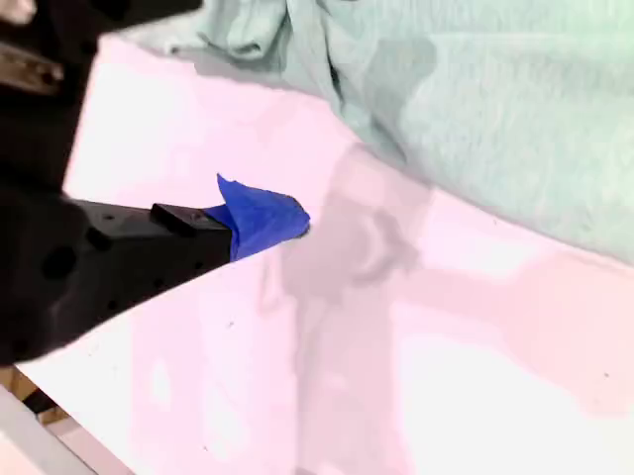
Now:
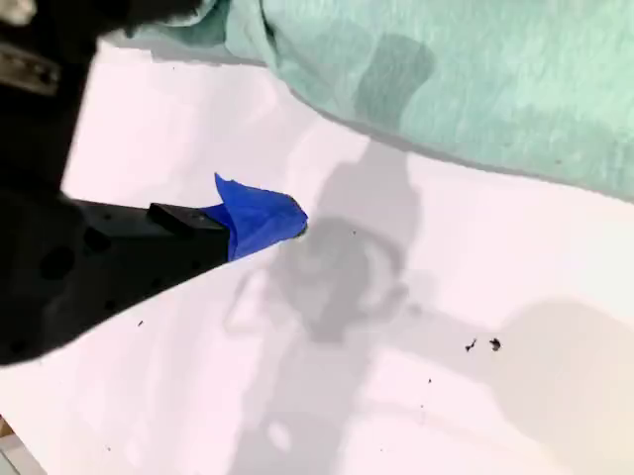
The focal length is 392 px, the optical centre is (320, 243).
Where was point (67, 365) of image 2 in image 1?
[144, 391]
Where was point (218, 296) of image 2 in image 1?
[310, 309]
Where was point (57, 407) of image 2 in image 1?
[141, 432]
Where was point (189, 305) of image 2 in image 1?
[276, 321]
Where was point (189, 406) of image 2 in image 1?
[291, 425]
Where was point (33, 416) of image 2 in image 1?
[115, 442]
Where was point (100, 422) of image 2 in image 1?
[191, 445]
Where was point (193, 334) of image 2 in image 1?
[285, 352]
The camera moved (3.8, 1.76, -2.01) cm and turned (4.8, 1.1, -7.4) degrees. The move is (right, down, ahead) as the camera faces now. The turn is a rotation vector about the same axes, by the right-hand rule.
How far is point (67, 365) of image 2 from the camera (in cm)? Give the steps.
In image 1: (144, 391)
Lens distortion: small
Without the rotation = (144, 391) rotated by (-4.8, -1.1, 7.4) degrees = (108, 405)
Shift in x = 108 - 67 = 41 px
Pixels from centre = 108 - 320 = -212 px
Depth = (focal length × move right - pixels from centre × move ahead) / shift = (392 × 3.8 - (-212) × (-2.01)) / 41 = (1489.6 - 426.12) / 41 = 1063.48 / 41 = 25.9 cm
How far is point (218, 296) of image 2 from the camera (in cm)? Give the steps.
In image 1: (310, 309)
Lens distortion: small
Without the rotation = (310, 309) rotated by (-4.8, -1.1, 7.4) degrees = (292, 341)
Shift in x = 292 - 218 = 74 px
Pixels from centre = 292 - 320 = -28 px
Depth = (focal length × move right - pixels from centre × move ahead) / shift = (392 × 3.8 - (-28) × (-2.01)) / 74 = (1489.6 - 56.28) / 74 = 1433.32 / 74 = 19.4 cm
